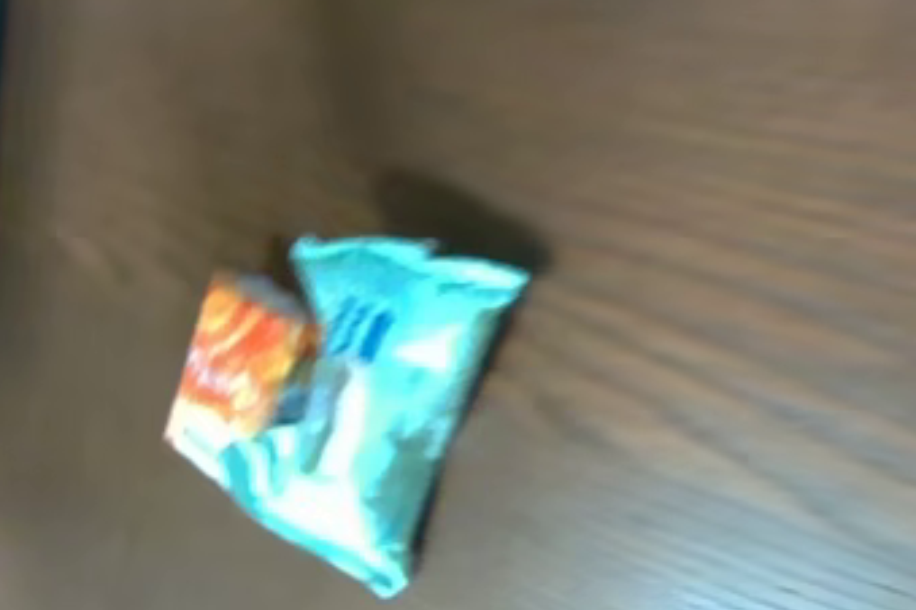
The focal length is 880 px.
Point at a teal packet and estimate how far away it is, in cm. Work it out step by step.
Position in the image: (333, 473)
Opposite edges: (299, 543), (418, 244)
Span in pixels = sqrt((418 - 299)^2 + (543 - 244)^2) = 322 px
Real span ≈ 11.2 cm
Depth = focal length * real span / span in pixels = 880 * 11.2 / 322 = 30.6 cm
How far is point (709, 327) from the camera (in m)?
0.27
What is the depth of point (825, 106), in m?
0.25
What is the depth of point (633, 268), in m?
0.28
